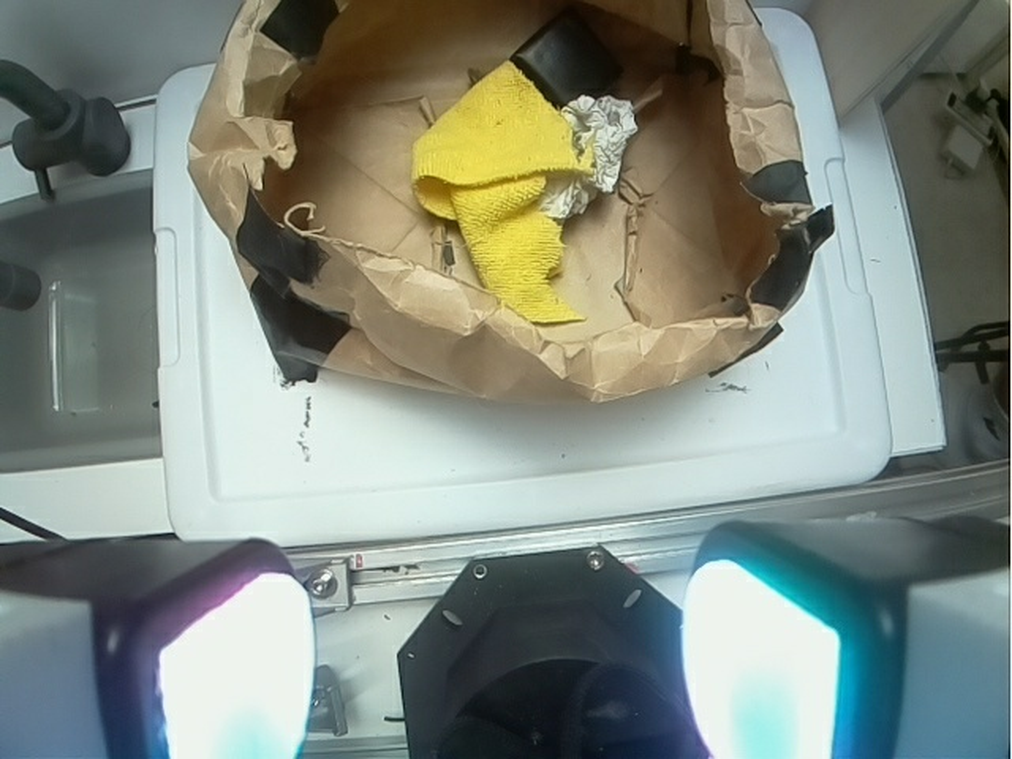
From the viewpoint of this photo, the brown paper bag basin is 19cm away.
As far as I can tell, the yellow cloth is 27cm from the camera.
The white lid appears at a camera distance of 31cm.
To fit around the glossy black box, the fingers should spread 5cm.
Measured from the camera, the off-white rag is 28cm away.
